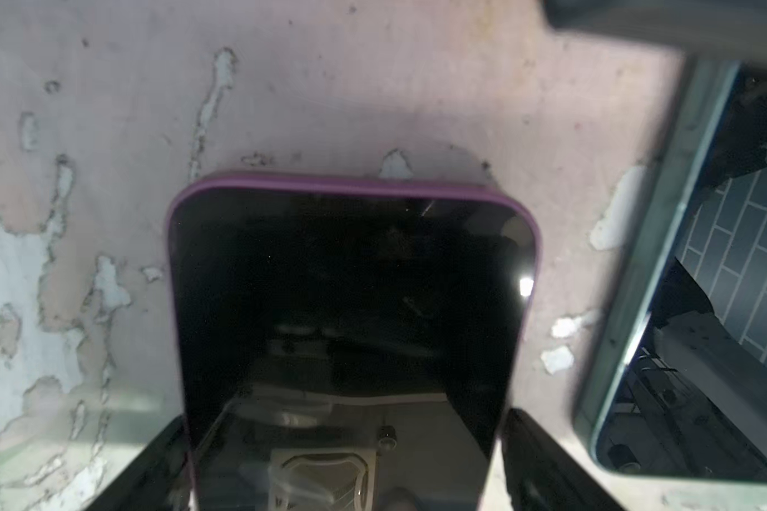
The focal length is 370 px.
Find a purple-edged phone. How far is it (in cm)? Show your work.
Position in the image: (348, 436)
Opposite edges: (178, 344), (516, 344)
Apparent span = 516 - 178 = 338 px
Physical span ~ 7.1 cm
Distance from the camera = focal length * physical span / apparent span = 370 * 7.1 / 338 = 7.8 cm
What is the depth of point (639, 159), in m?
0.076
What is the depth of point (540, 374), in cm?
9.2
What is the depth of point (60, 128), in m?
0.073
